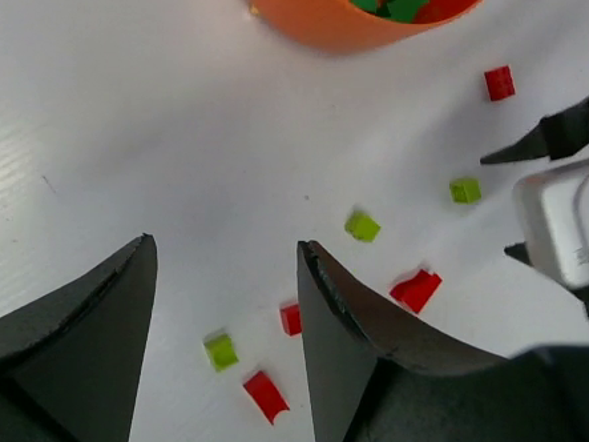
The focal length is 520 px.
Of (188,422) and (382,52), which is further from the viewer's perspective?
(382,52)

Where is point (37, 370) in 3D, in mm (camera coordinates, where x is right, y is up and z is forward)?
(-33, -19, 66)

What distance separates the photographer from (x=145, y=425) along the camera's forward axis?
320 mm

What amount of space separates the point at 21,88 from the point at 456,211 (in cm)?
31.2

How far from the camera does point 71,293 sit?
0.097 m

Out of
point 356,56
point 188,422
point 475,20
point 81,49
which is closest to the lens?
point 81,49

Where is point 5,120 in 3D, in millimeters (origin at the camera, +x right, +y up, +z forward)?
(-159, 55, 270)

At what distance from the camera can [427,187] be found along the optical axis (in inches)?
15.51

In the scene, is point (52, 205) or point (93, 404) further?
point (52, 205)

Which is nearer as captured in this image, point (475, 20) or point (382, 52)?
point (382, 52)

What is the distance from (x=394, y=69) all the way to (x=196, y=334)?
22.8cm

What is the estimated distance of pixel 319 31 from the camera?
0.288 m

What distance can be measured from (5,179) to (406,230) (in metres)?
0.269

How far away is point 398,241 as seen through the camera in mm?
387

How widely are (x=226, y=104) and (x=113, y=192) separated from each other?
0.291ft

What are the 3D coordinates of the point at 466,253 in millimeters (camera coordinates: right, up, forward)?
(131, -24, 415)

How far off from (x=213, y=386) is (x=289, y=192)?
0.441 feet

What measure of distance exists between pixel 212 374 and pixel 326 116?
185 millimetres

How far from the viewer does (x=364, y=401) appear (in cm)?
6.9

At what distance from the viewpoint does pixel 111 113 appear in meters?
0.293

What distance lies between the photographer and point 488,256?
0.425 metres

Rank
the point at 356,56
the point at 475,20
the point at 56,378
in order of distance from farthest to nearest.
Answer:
the point at 475,20 → the point at 356,56 → the point at 56,378

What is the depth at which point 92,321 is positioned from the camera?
3.47 inches
